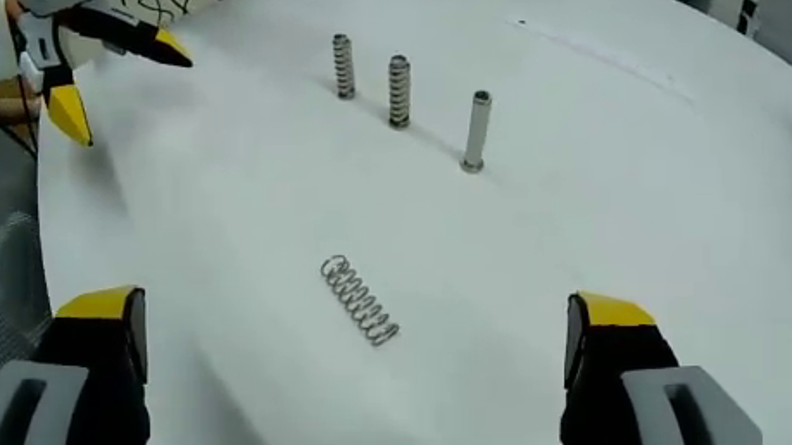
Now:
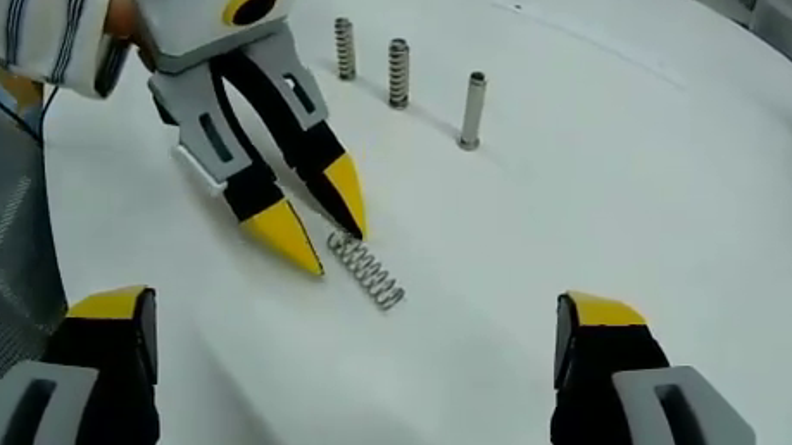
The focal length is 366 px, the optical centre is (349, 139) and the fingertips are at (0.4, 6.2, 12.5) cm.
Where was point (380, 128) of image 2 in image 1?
[380, 149]
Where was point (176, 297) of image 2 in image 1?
[169, 308]
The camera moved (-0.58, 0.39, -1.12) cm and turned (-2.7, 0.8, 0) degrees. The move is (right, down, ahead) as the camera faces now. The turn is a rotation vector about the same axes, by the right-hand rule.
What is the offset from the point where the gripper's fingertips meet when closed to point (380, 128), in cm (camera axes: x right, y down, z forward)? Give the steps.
Match in image 1: (380, 149)
Lens distortion: small
Without the rotation = (380, 149) rotated by (2.7, -0.8, 0) degrees = (375, 132)
Parallax in x = 375 - 380 = -5 px, too small to triangulate
Estimated depth ≈ 28.1 cm
Right of the camera = (x - centre x) * depth / focal length = (380 - 349) * 28.1 / 366 = 2.4 cm
Down from the camera = (y - centre y) * depth / focal length = (128 - 139) * 28.1 / 366 = -0.8 cm
Offset = (right, down, depth) - fingertips = (2.4, -0.8, 28.1) - (0.4, 6.2, 12.5) = (2.0, -7.0, 15.6) cm
Is that point where the fingertips would close? no
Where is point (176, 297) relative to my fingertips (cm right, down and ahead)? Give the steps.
Match in image 1: (169, 308)
Lens distortion: too large to triangulate
Estimated depth ≈ 18.4 cm
Right of the camera ≈ -10.1 cm
Down from the camera ≈ 9.3 cm
Offset = (right, down, depth) - fingertips = (-10.1, 9.3, 18.4) - (0.4, 6.2, 12.5) = (-10.5, 3.1, 5.9) cm
Is that point where the fingertips would close? no
